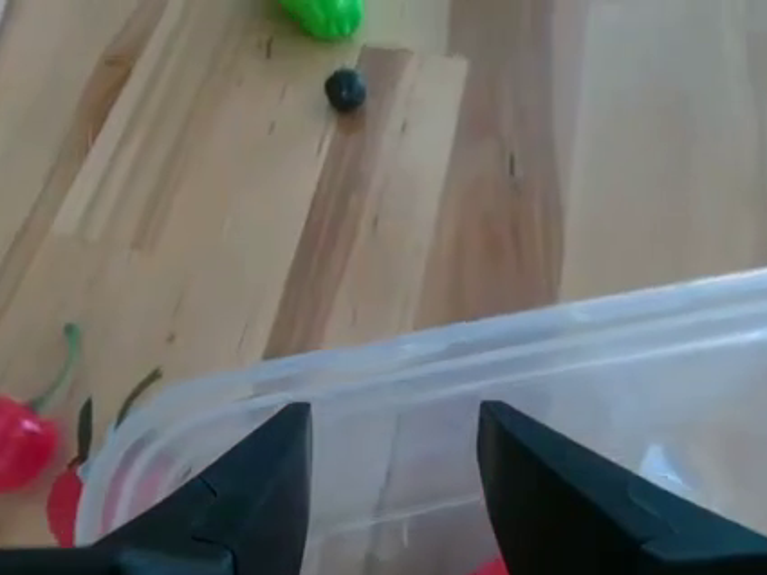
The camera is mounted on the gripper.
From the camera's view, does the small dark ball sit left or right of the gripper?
left
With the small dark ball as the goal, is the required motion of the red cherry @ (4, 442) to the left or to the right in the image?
right
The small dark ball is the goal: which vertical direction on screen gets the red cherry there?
up
